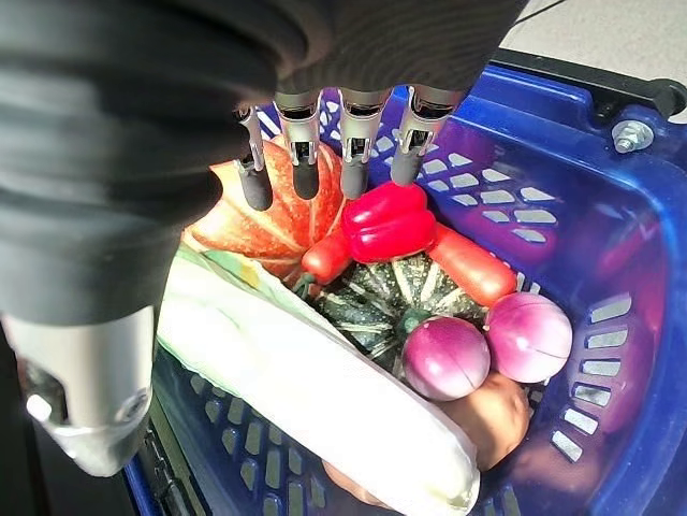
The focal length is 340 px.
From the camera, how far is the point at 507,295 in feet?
1.01

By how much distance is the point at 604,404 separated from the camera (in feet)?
0.57

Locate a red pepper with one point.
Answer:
[386, 215]

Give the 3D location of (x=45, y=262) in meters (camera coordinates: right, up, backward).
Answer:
(-0.036, 0.002, -0.044)

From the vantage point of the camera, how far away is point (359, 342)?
13.69 inches

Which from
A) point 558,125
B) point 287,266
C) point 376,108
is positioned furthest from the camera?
point 287,266

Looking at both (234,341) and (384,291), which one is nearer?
(234,341)

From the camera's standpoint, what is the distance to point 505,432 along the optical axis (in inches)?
9.76

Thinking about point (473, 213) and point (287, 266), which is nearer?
point (473, 213)

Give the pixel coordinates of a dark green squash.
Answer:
[376, 305]

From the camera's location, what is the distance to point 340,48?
0.238ft

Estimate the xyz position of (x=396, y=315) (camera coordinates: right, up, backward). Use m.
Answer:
(0.074, -0.044, -0.359)

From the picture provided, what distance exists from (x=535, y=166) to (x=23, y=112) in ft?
0.73

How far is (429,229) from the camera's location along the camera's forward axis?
1.062 ft

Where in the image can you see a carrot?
(472, 267)

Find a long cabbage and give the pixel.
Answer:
[312, 387]

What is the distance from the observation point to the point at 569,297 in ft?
0.88

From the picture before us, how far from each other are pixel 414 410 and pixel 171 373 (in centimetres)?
19.6

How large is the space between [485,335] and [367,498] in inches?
6.18

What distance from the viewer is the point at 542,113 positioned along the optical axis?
0.18 m

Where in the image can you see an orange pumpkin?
[281,225]
